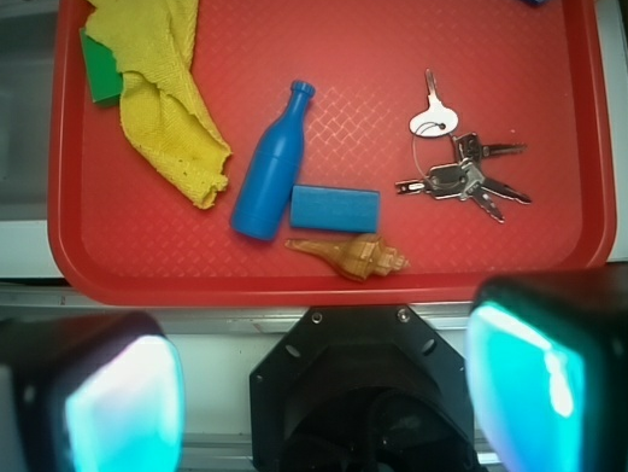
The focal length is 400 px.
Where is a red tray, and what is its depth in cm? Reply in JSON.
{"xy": [322, 280], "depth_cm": 28.0}
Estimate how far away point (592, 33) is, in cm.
29.0
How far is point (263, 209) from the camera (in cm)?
26.7
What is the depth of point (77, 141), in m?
0.283
